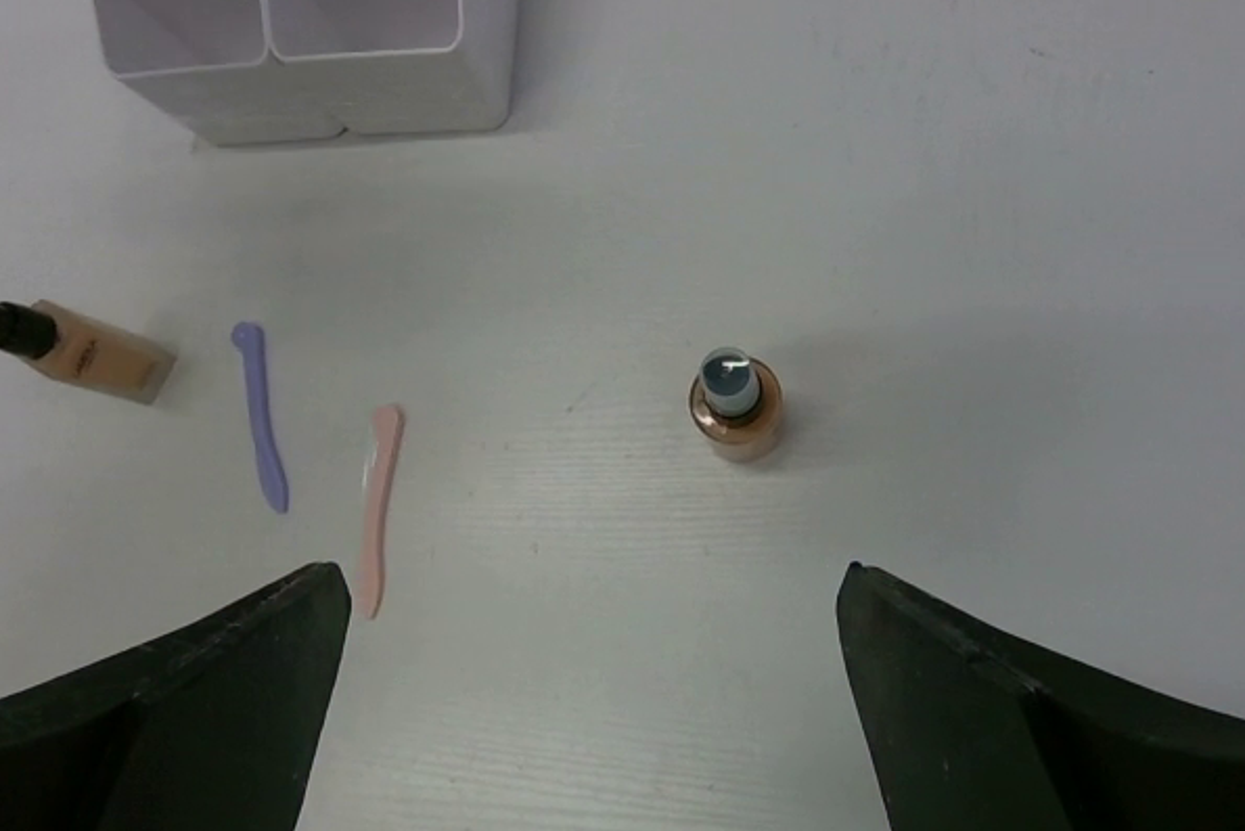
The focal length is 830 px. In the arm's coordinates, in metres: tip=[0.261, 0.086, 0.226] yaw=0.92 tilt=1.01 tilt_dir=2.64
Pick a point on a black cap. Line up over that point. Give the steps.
Black cap: pixel (15, 329)
Going straight down, the gripper lands at: (709, 580)
Offset right in the image ≈ -0.302 m
Offset up in the image ≈ 0.113 m
Image right, in the arm's axes = (cos(yaw), sin(yaw)) = (cos(0.92), sin(0.92)) = (0.606, 0.796)
Image up, in the arm's axes = (-sin(yaw), cos(yaw)) = (-0.796, 0.606)
Move = offset right × image right + offset up × image up = -0.302 × (0.606, 0.796) + 0.113 × (-0.796, 0.606) = (-0.273, -0.172) m
Goal = tip + move = (0.261, 0.086) + (-0.273, -0.172) = (-0.012, -0.086) m
Length of the move = √((-0.273)² + (-0.172)²) = 0.323 m
Lined up to begin with (within 0.02 m)? 0.323 ≥ 0.02, so no
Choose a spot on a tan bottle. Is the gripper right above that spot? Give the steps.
Tan bottle: pixel (61, 342)
Going straight down, the gripper lands at: (709, 580)
Offset right in the image ≈ -0.295 m
Offset up in the image ≈ 0.111 m
Image right, in the arm's axes = (cos(yaw), sin(yaw)) = (cos(0.92), sin(0.92)) = (0.606, 0.796)
Image up, in the arm's axes = (-sin(yaw), cos(yaw)) = (-0.796, 0.606)
Move = offset right × image right + offset up × image up = -0.295 × (0.606, 0.796) + 0.111 × (-0.796, 0.606) = (-0.267, -0.168) m
Goal = tip + move = (0.261, 0.086) + (-0.267, -0.168) = (-0.006, -0.082) m
Length of the move = √((-0.267)² + (-0.168)²) = 0.315 m
Lined up (within 0.02 m)? 0.315 ≥ 0.02, so no
